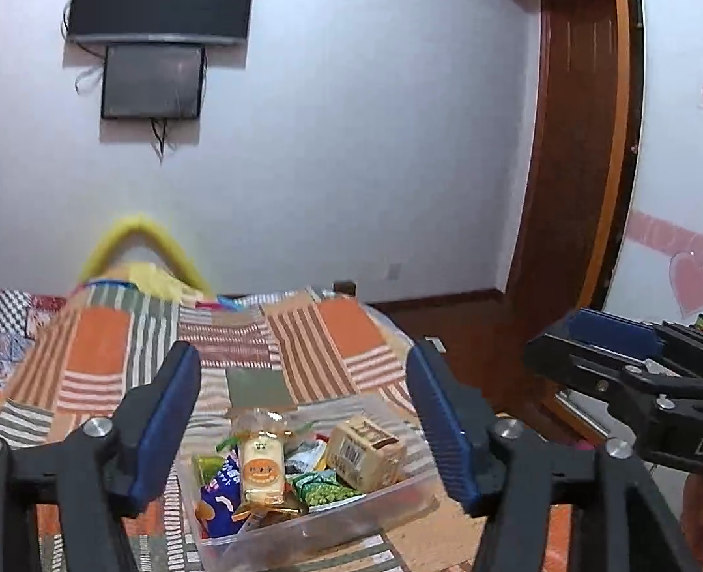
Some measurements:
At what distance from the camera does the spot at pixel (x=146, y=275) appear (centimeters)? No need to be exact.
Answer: ~88 centimeters.
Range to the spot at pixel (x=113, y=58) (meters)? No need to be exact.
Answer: ~1.10 meters.
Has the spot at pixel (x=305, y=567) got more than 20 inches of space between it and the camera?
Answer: No.
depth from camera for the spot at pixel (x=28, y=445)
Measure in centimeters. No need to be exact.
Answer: ~42 centimeters.
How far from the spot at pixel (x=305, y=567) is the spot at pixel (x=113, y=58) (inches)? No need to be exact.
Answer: ~62 inches.
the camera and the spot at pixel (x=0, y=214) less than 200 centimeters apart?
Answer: Yes.
